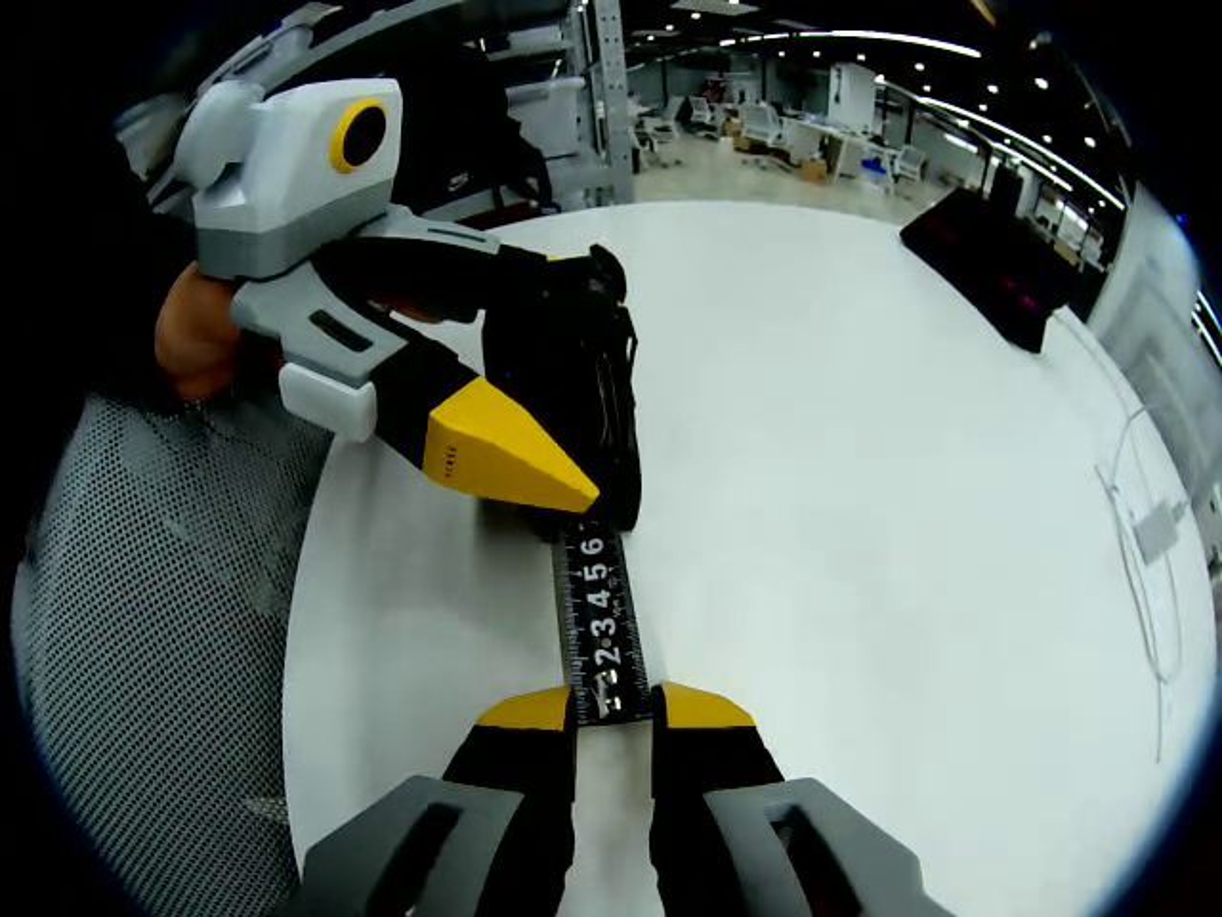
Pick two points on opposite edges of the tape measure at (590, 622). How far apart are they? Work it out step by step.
Real size: about 2.3 cm
Edge pixels: (560, 628), (635, 614)
Apparent size = sqrt((635 - 560)^2 + (628 - 614)^2) = 76 px
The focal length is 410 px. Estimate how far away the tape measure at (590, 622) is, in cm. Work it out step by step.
Distance = focal length * real size / apparent size = 410 * 2.3 / 76 = 12.4 cm
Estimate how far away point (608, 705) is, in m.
0.10
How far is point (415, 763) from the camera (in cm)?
11.2
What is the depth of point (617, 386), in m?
0.13
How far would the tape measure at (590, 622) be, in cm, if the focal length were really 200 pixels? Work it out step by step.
Distance = focal length * real size / apparent size = 200 * 2.3 / 76 = 6.1 cm
